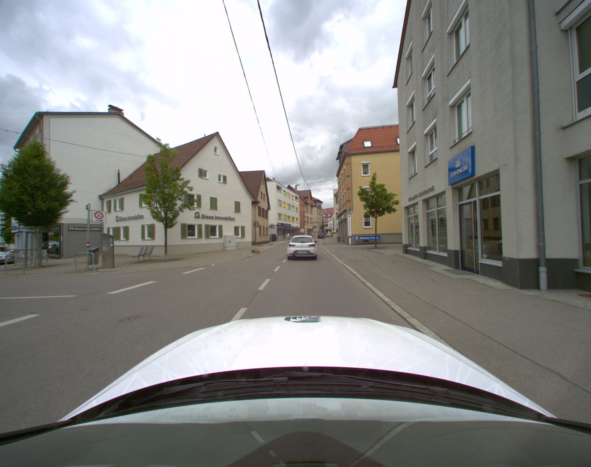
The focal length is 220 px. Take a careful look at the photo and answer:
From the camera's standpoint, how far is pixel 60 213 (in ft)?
43.7

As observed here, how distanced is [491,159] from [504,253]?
2520 mm

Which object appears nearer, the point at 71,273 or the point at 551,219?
the point at 551,219

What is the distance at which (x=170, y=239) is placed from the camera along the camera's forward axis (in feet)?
54.4

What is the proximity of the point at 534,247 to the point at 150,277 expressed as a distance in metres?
11.8

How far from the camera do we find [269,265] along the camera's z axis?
34.9ft

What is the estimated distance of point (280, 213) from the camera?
50.1 m

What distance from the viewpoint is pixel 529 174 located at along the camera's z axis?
17.4 feet

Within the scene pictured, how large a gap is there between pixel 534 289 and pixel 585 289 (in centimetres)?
86

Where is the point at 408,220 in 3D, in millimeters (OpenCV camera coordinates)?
(6742, -695, 13701)

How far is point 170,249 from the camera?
1654 centimetres

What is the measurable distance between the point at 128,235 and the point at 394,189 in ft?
88.8

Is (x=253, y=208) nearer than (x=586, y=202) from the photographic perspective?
No

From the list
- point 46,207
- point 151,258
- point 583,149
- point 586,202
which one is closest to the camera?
point 583,149

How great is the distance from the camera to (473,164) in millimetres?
6825

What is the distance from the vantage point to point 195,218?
1844cm

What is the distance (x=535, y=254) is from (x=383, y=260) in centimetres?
617

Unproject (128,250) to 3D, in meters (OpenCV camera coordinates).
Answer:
(-14.43, 1.56, 18.60)

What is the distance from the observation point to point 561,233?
203 inches

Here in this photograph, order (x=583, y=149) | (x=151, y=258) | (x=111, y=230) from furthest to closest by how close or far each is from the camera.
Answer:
(x=111, y=230) > (x=151, y=258) > (x=583, y=149)

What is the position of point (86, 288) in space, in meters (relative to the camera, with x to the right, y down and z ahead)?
(-6.55, 1.71, 6.81)

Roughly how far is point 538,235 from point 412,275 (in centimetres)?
311

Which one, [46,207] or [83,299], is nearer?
[83,299]
